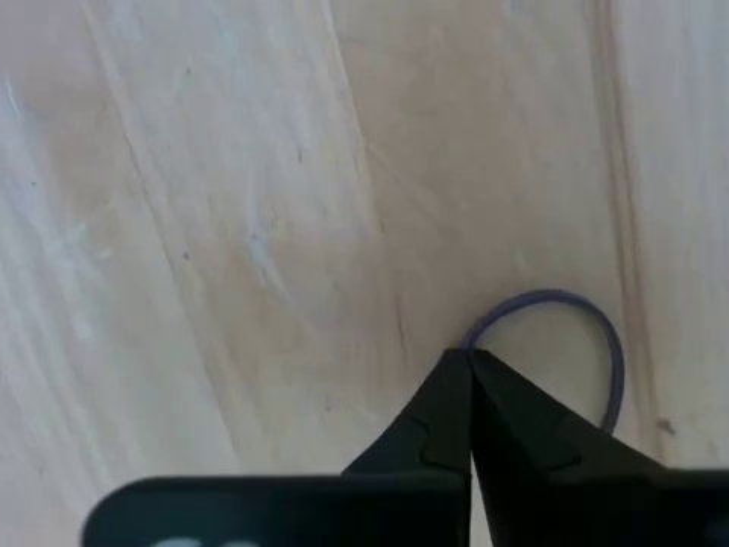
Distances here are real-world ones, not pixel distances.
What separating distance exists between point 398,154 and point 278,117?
0.077 feet

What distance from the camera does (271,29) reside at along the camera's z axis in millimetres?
92

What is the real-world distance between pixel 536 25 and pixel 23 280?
0.112m

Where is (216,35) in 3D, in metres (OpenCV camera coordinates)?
(-0.027, -0.043, 0.093)

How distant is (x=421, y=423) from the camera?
7.0 cm

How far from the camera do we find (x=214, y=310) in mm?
104

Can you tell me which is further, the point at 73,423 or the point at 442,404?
the point at 73,423

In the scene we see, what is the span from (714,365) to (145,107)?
0.124 m

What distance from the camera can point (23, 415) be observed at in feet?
0.374

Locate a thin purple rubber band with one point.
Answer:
(596, 342)

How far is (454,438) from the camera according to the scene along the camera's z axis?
0.065 meters

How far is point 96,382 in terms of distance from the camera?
110mm

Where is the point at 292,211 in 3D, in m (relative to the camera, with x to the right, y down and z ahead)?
(-0.014, -0.012, 0.098)

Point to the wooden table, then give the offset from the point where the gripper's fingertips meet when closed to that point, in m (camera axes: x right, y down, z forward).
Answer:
[202,199], offset (-0.053, -0.034, -0.008)

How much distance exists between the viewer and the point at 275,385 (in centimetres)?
10.6

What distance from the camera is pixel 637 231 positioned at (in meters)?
0.091

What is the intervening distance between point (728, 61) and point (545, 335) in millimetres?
61

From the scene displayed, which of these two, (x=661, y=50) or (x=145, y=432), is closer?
(x=661, y=50)
